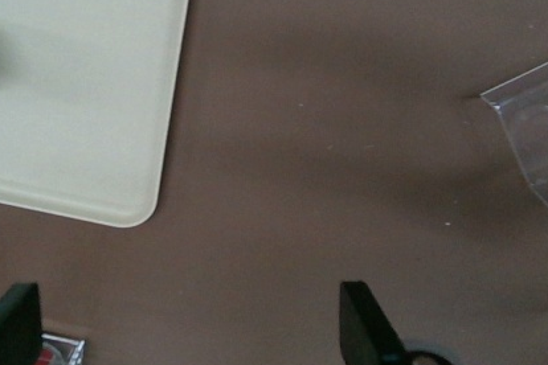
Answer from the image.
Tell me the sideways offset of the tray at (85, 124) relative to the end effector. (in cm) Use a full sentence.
The horizontal offset in the image from the tool tip to the tray at (85, 124) is 11.4 centimeters left.
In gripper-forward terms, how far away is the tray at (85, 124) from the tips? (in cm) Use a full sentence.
The along-axis distance from the fingertips to the tray at (85, 124) works out to 29.7 centimeters.
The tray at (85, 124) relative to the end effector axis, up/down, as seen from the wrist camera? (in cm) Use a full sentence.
In the gripper's own frame, the tray at (85, 124)'s up/down displacement from the approach line is 0.3 centimeters up.
